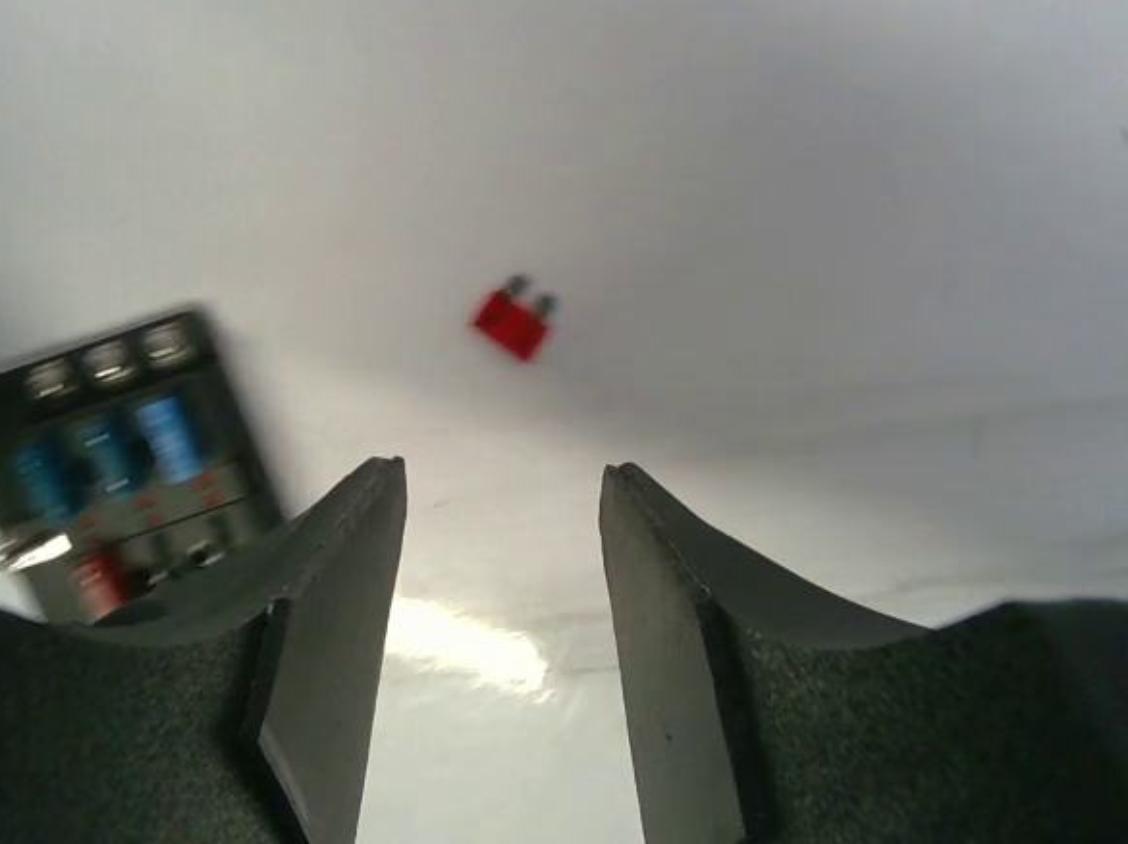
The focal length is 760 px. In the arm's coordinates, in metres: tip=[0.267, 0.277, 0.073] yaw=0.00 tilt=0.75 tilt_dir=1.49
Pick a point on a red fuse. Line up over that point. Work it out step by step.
Red fuse: pixel (517, 324)
Going straight down, the gripper lands at: (481, 423)
Offset right in the picture: about 0.010 m
Offset up in the picture: about 0.027 m
Picture right, in the arm's axes = (cos(yaw), sin(yaw)) = (cos(0.00), sin(0.00)) = (1.000, 0.000)
Picture up, in the arm's axes = (-sin(yaw), cos(yaw)) = (0.000, 1.000)
Move = offset right * picture right + offset up * picture up = 0.010 * (1.000, 0.000) + 0.027 * (0.000, 1.000) = (0.010, 0.027) m
New position = tip + move = (0.267, 0.277) + (0.010, 0.027) = (0.277, 0.304) m
Distance to move = sqrt(0.010^2 + 0.027^2) = 0.029 m
Lined up before moving (within 0.02 m)? 0.029 >= 0.02, so no
